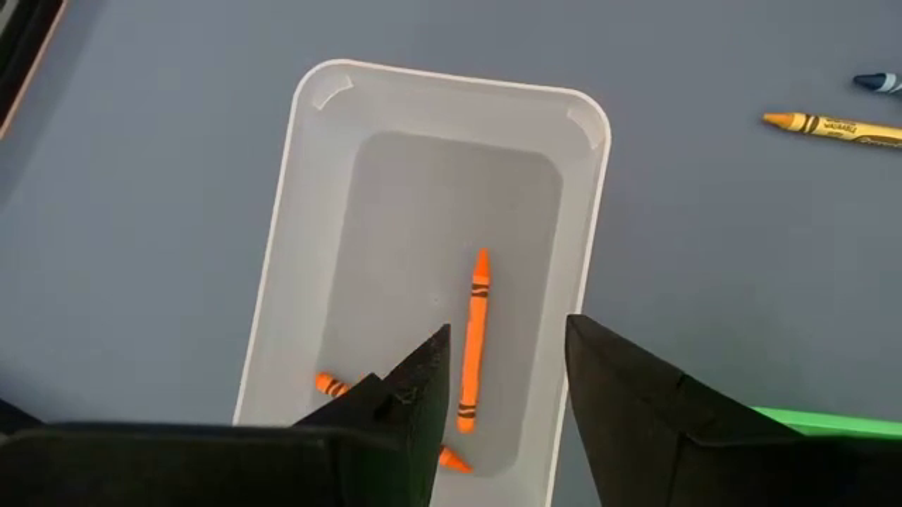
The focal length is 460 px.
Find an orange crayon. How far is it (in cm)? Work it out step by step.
Location: (481, 273)
Opposite edges: (464, 433), (484, 248)
Apparent size = sqrt((484 - 464)^2 + (433 - 248)^2) = 186 px
Actual size: about 9.5 cm
Depth = focal length * actual size / apparent size = 460 * 9.5 / 186 = 23.5 cm
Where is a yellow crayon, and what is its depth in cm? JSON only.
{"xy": [797, 121], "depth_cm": 22.5}
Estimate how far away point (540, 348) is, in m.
0.23
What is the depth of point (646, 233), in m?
0.23
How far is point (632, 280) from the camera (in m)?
0.23
